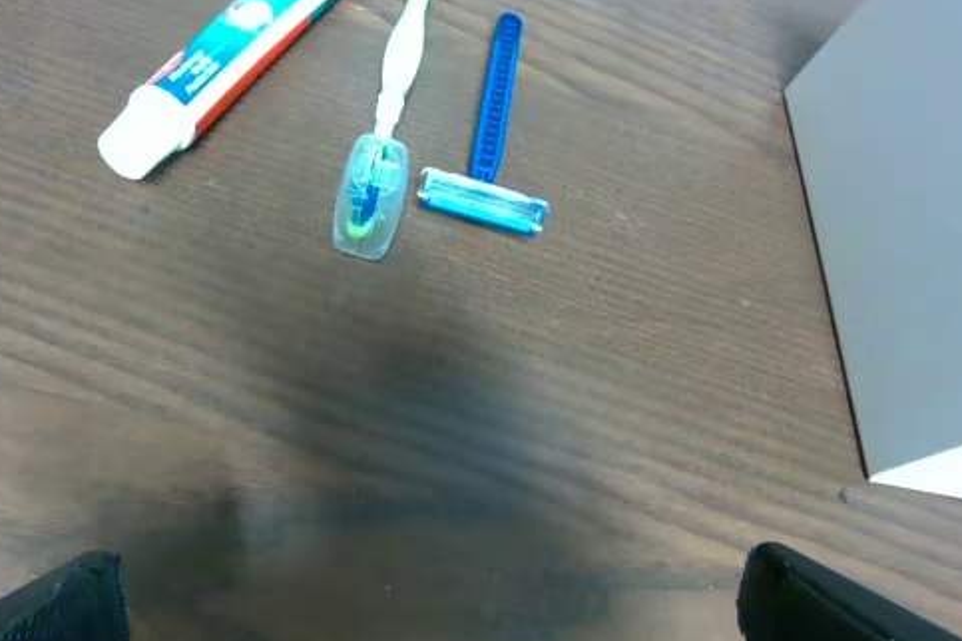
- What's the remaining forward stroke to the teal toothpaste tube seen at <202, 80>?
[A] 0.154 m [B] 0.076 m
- [A]
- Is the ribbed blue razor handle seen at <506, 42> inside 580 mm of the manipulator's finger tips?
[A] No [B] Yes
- [B]
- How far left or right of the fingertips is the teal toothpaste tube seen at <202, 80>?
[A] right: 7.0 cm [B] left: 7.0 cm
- [B]
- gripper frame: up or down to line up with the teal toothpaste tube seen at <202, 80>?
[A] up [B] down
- [A]
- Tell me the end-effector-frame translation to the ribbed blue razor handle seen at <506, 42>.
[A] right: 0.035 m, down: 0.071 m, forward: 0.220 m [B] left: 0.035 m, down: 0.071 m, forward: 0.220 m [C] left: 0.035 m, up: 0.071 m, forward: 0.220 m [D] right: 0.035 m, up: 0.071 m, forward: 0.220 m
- [D]
